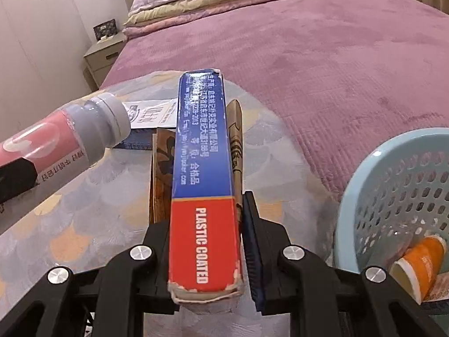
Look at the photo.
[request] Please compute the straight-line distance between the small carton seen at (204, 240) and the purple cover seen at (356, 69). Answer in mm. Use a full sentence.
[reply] distance from the small carton seen at (204, 240) to the purple cover seen at (356, 69) is roughly 771 mm
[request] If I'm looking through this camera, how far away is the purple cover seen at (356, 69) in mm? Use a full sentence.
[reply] Looking through the camera, the purple cover seen at (356, 69) is about 691 mm away.
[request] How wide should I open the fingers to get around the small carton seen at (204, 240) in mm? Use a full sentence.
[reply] A gripper closing on the small carton seen at (204, 240) needs an opening of about 18 mm.
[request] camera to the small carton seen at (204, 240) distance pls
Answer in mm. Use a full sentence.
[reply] Measured from the camera, the small carton seen at (204, 240) is 68 mm away.
